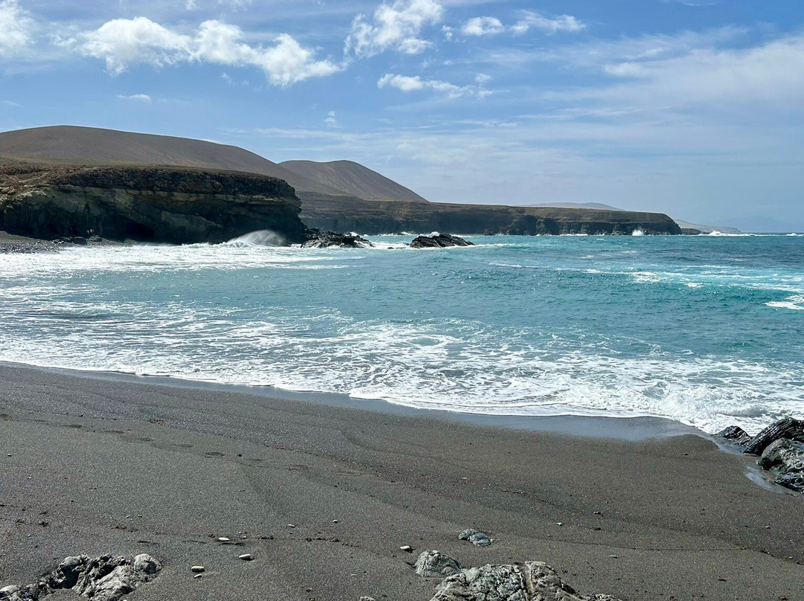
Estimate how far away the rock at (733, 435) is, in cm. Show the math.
Edge pixels: (720, 430), (750, 441)
Physical size ≈ 32.7 cm
Size in pixels = √((750 − 720)² + (441 − 430)²) = 32 px
Focal length ≈ 620 px
Distance = focal length × physical size ÷ size in pixels = 620 × 32.7 ÷ 32 = 633.6 cm
